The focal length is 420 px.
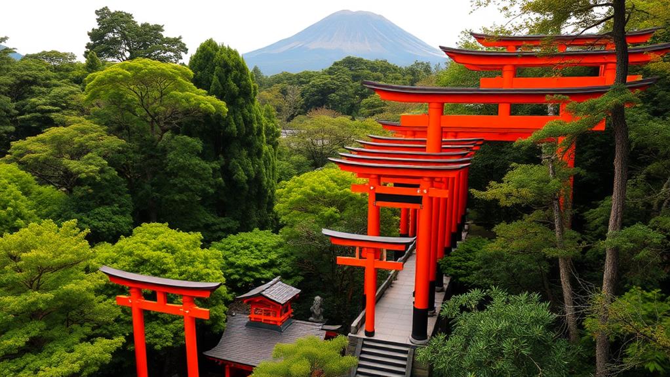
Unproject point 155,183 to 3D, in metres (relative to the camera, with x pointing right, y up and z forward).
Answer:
(-7.88, 0.20, 18.61)

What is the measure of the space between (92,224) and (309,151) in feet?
52.1

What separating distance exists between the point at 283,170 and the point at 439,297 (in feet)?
50.3

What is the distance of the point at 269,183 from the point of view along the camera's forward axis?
2255 cm

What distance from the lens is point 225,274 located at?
15891mm

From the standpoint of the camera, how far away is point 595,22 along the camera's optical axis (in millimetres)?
7379

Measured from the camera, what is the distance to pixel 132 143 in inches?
713

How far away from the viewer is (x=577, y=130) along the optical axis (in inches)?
285

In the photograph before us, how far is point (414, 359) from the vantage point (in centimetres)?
1008

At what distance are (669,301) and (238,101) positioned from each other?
18.4 metres

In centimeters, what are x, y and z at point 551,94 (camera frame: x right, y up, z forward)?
(508, 221, 992)

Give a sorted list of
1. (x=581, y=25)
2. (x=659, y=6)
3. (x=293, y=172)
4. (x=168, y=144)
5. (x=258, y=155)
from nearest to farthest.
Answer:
(x=581, y=25), (x=659, y=6), (x=168, y=144), (x=258, y=155), (x=293, y=172)

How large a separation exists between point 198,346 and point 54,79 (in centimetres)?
1699

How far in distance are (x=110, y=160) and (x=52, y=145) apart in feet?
7.04

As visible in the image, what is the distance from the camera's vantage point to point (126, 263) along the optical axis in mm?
12117

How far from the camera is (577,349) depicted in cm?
752

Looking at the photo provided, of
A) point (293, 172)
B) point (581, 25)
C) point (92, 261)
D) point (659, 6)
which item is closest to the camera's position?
point (581, 25)

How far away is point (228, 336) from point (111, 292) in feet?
13.1

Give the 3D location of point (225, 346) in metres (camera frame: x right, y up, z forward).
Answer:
(-3.46, -5.00, 13.41)

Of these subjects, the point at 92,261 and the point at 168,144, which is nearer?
the point at 92,261

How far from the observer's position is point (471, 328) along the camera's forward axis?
753 cm

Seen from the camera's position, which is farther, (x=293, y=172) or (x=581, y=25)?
(x=293, y=172)

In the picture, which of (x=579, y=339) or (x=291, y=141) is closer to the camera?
(x=579, y=339)
